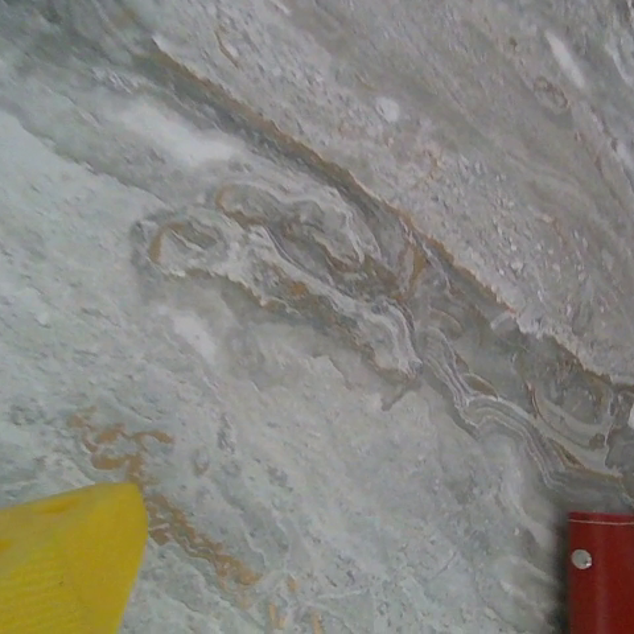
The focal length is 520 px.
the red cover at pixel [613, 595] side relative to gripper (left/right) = Right
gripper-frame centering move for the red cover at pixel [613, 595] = Right by 0.084 m; down by 0.108 m
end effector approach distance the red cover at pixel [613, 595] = 0.063 m
